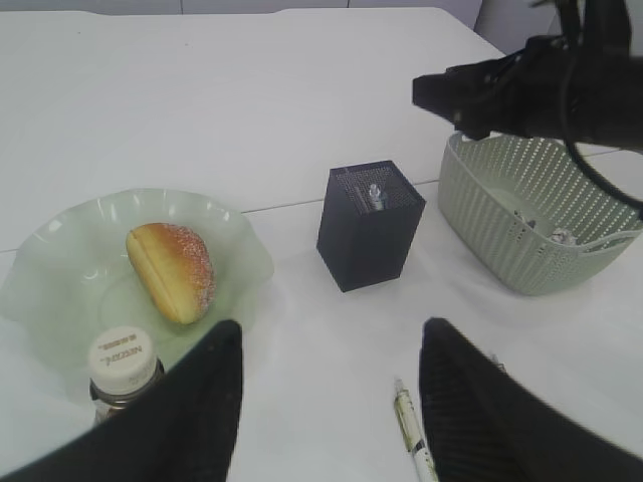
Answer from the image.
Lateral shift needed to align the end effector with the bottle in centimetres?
left 10.0 centimeters
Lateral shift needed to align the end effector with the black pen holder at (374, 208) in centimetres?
right 4.2 centimeters
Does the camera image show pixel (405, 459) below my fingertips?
yes
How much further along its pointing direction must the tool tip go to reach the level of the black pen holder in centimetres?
32.2 centimeters
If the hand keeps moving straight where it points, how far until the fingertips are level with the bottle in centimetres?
10.3 centimeters
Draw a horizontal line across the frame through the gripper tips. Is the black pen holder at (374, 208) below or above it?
above
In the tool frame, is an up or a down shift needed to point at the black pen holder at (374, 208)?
down
